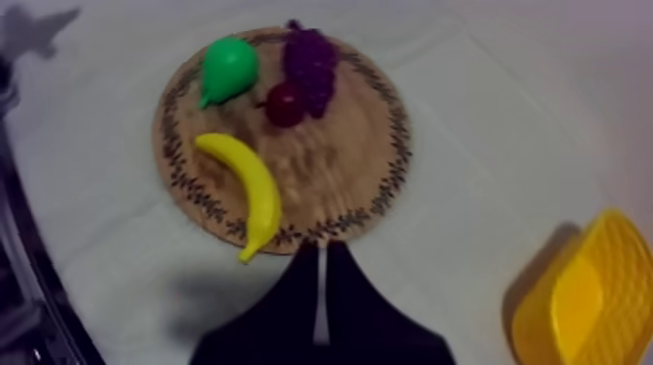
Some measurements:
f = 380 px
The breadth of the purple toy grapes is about 0.061 m.
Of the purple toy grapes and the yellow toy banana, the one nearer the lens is the yellow toy banana.
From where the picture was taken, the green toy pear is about 0.395 m away.
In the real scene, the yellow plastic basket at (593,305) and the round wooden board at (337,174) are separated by 0.414 m, point to point.
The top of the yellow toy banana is 0.041 m above the tabletop.
